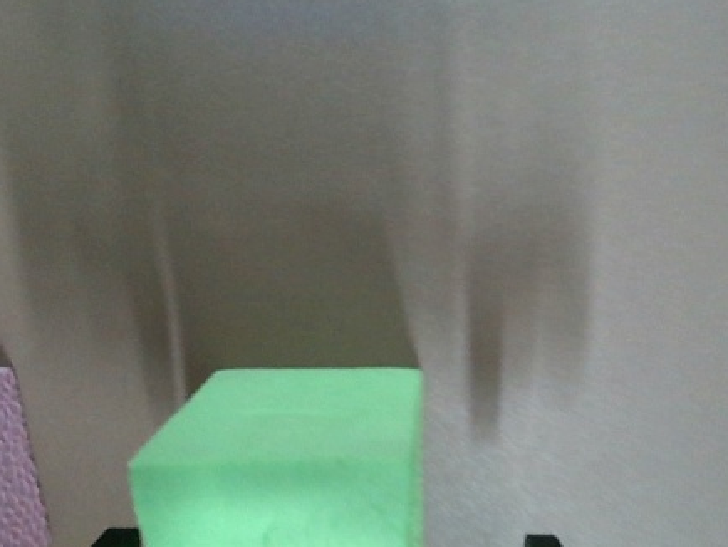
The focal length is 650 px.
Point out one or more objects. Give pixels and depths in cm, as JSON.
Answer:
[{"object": "green block", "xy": [282, 534], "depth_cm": 12.3}]

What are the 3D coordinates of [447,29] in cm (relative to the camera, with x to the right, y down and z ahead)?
(2.1, -6.1, 16.8)

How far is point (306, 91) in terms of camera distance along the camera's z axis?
17.3 centimetres

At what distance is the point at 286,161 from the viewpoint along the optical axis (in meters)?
0.18

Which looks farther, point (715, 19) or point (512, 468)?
point (512, 468)

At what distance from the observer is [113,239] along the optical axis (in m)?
0.18

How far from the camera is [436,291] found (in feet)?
0.59

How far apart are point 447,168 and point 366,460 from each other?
0.279 feet

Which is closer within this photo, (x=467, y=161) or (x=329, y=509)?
(x=329, y=509)

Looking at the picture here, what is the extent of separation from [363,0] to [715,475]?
164 millimetres

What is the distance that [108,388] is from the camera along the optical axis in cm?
19.3

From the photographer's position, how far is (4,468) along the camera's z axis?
186 mm

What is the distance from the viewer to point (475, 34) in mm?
168

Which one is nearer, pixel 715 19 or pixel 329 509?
pixel 329 509

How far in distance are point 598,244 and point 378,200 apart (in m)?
0.06

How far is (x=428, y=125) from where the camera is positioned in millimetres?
172

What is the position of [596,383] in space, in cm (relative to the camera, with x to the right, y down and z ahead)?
(6.6, 3.1, 18.1)

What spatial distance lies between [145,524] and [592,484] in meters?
0.13
